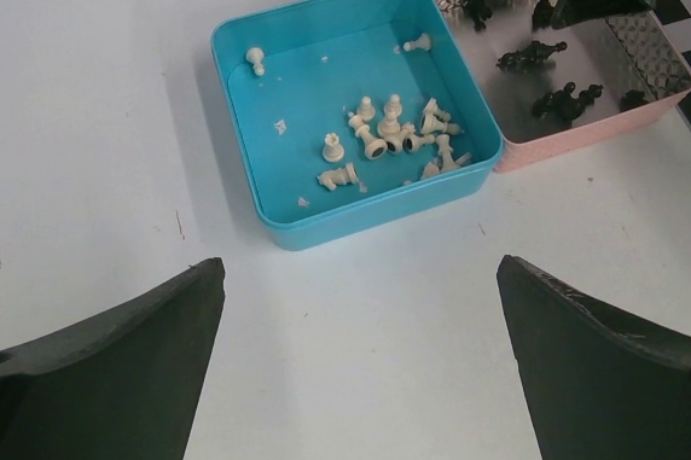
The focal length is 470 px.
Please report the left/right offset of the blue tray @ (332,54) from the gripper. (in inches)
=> For the blue tray: 1.1 inches left.
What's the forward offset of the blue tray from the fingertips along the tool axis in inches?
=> 11.6 inches from the fingertips.
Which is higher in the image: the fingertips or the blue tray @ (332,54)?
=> In the image, the blue tray @ (332,54) appears higher than the fingertips.
